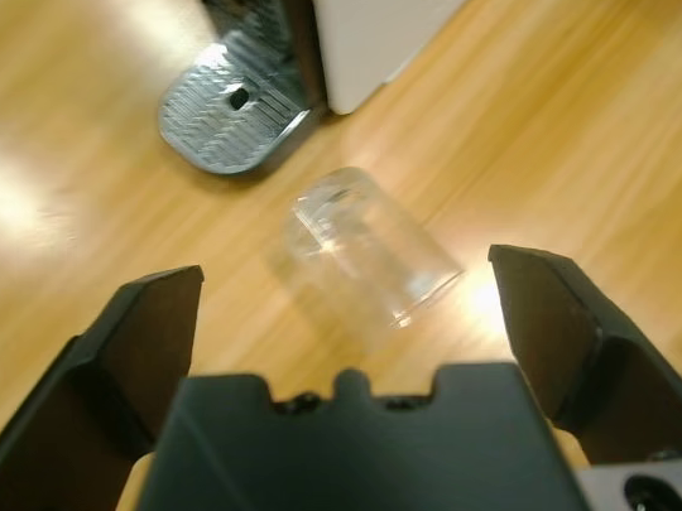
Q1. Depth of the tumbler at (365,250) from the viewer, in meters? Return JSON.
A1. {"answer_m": 0.251}

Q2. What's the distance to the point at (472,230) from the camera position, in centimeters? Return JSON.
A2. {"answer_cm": 25.0}

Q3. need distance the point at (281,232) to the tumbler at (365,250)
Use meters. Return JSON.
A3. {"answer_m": 0.059}

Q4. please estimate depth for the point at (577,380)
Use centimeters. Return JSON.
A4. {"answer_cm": 7.4}

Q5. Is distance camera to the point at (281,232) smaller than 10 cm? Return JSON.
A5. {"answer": false}

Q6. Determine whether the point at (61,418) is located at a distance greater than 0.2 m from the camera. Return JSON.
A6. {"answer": false}

